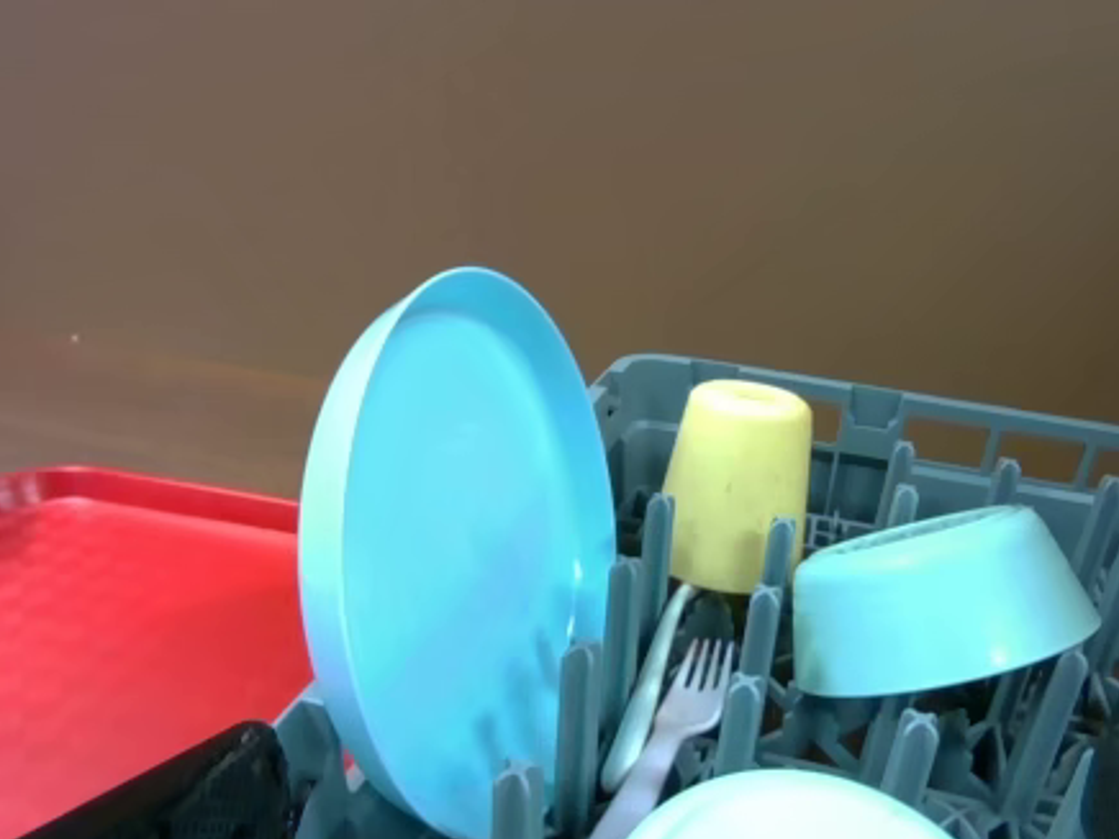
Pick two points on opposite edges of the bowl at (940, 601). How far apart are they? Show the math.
Real size ≈ 10.1 cm
Opposite edges: (794, 631), (1073, 575)
Apparent size = √((1073 - 794)² + (631 - 575)²) = 285 px
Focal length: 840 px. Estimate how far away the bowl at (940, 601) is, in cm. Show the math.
Distance = focal length · real size / apparent size = 840 · 10.1 / 285 = 29.8 cm
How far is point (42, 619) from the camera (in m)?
0.382
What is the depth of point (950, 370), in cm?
59.6
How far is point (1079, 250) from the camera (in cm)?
54.9
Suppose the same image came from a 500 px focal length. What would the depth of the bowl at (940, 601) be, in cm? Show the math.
Distance = focal length · real size / apparent size = 500 · 10.1 / 285 = 17.7 cm
